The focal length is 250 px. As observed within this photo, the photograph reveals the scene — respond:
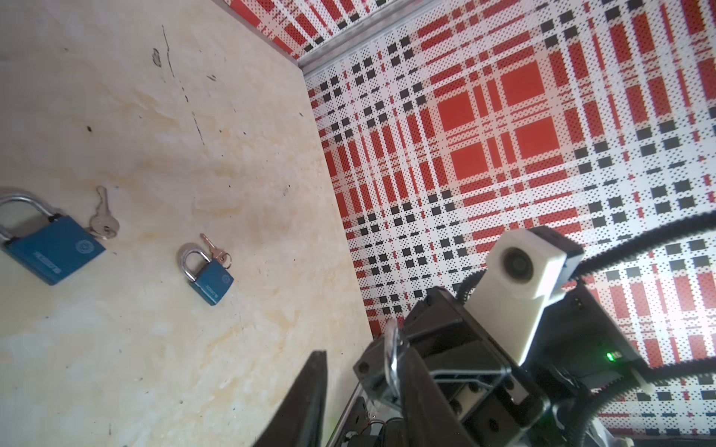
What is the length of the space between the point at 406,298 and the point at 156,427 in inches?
21.99

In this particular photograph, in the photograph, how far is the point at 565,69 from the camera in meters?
0.519

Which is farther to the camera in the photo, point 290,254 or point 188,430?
point 290,254

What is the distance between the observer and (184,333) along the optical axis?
25.7cm

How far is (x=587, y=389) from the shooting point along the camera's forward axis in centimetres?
19.8

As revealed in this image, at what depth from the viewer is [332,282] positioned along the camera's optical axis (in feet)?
1.770

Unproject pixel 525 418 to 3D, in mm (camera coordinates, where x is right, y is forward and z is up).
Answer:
(97, 151, -112)

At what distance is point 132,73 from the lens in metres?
0.271

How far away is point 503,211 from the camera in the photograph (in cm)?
58.7

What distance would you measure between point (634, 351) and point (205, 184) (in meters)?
0.437

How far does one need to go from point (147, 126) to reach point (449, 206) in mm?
574

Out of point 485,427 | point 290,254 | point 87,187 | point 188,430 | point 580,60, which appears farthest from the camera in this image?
point 580,60

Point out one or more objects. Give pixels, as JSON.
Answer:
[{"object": "shackle", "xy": [393, 355]}]

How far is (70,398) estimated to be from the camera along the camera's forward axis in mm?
181

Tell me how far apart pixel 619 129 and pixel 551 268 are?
57.5 centimetres

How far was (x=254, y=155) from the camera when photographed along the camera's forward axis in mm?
411

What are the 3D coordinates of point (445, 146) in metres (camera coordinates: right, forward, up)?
(0.200, 0.613, 0.171)

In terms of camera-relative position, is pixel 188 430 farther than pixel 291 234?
No
